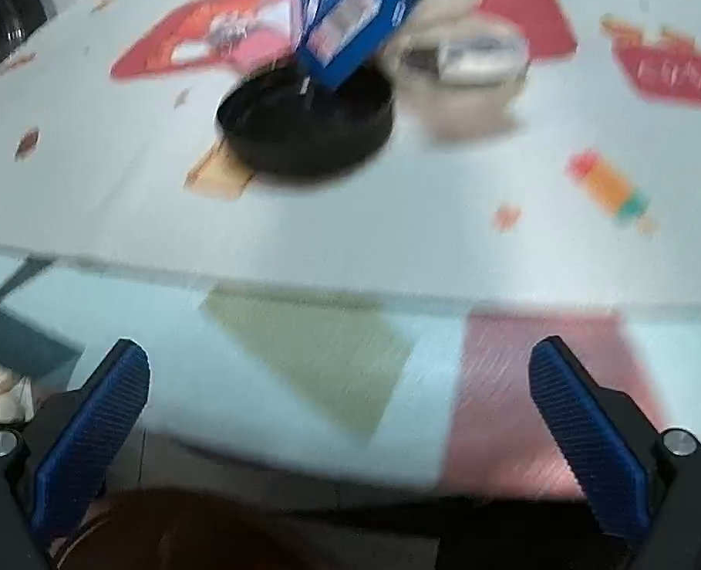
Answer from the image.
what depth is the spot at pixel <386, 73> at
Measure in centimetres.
The depth is 23.3cm.
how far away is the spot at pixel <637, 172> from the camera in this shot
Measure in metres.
About 0.192m.
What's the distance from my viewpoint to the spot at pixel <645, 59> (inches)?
I'd estimate 9.8in.
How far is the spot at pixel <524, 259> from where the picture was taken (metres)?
That's 0.177m.
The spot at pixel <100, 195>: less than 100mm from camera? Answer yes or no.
no
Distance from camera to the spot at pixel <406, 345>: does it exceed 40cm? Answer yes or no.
no
